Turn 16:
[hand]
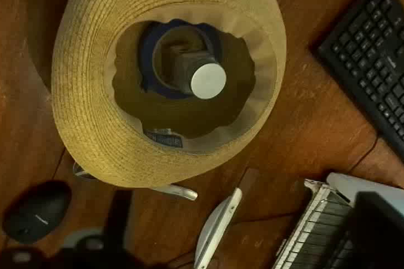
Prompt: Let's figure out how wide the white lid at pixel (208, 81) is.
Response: ~4 cm

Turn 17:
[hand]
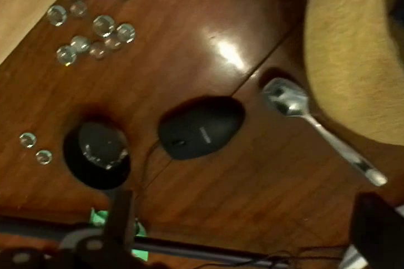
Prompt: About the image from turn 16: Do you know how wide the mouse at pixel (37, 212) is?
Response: ~7 cm

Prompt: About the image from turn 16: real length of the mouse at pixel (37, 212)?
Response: ~11 cm

